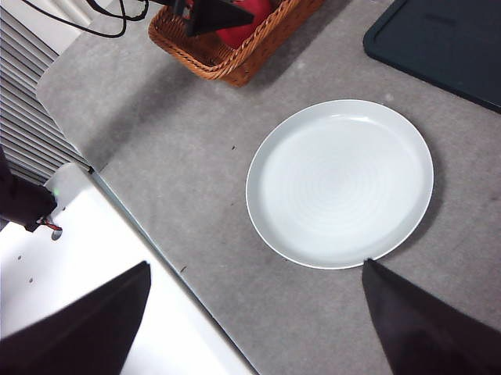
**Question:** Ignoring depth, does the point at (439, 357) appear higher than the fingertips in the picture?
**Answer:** No

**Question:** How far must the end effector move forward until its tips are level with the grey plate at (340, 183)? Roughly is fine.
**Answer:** 24 cm

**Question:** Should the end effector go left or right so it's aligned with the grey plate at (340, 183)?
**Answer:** Right

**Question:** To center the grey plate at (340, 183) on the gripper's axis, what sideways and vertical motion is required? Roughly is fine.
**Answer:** 9 cm right, 6 cm down

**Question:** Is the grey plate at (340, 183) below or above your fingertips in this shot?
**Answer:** Above

